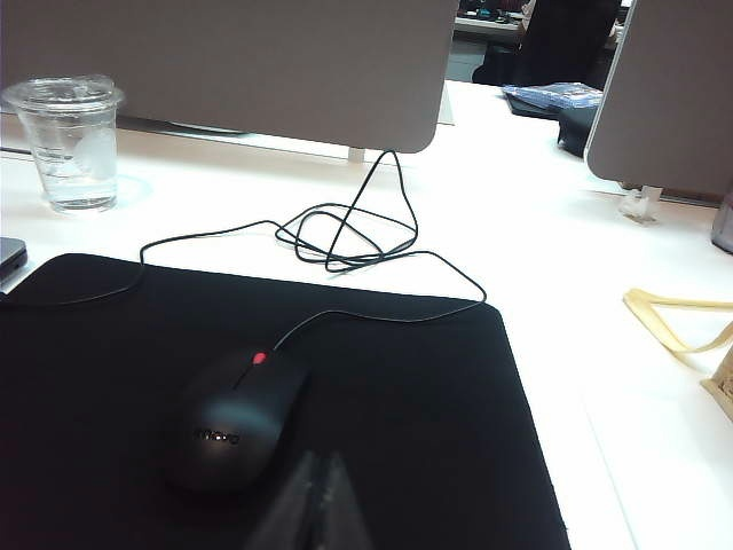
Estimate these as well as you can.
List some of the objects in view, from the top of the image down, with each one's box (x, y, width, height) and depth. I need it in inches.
black office chair: [472, 0, 149, 86], 99.0 in
silver laptop: [1, 0, 456, 152], 25.5 in
silver laptop: [586, 0, 147, 201], 25.1 in
clear plastic cup: [2, 76, 122, 136], 17.4 in
blue plastic package: [502, 82, 100, 28], 42.1 in
black mouse pad: [0, 254, 569, 296], 12.0 in
beige strap: [623, 289, 110, 65], 18.1 in
black computer mouse: [161, 349, 148, 144], 9.9 in

